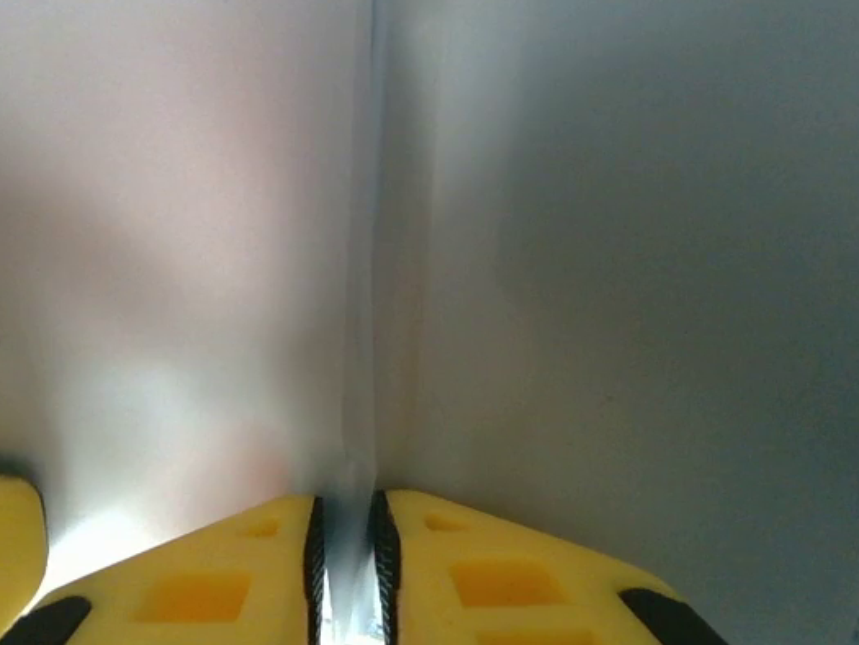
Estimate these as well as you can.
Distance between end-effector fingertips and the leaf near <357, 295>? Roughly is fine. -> roughly 37 mm
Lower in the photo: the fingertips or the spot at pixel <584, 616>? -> the spot at pixel <584, 616>
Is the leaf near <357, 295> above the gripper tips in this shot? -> yes
